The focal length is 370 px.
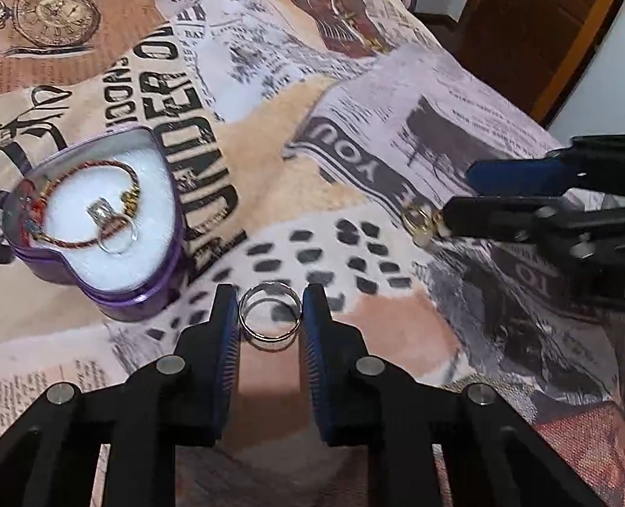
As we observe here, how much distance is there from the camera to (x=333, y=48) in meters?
0.339

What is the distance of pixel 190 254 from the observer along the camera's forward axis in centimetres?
18.6

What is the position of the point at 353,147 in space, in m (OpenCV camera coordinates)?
(0.024, -0.059, 0.200)

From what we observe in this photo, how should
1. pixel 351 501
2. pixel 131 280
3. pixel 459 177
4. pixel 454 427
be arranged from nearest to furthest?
pixel 454 427 → pixel 351 501 → pixel 131 280 → pixel 459 177

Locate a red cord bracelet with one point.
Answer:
(73, 201)

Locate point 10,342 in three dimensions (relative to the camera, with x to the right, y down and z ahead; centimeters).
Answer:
(-15.4, 5.4, 14.0)

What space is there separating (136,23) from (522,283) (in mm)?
517

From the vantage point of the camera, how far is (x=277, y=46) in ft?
0.984

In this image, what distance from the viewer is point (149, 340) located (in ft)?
0.534

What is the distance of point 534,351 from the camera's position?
0.478 ft

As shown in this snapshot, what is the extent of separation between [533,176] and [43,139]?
0.287m

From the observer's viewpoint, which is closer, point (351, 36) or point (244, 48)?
point (244, 48)

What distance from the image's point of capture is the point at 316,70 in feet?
0.792

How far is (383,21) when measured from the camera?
1.456ft

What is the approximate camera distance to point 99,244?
15.4 cm

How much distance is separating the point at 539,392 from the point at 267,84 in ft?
0.824

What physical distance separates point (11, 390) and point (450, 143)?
1.042ft

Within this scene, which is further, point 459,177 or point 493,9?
point 493,9

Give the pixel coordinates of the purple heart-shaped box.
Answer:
[104,213]

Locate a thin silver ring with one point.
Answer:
(271, 316)
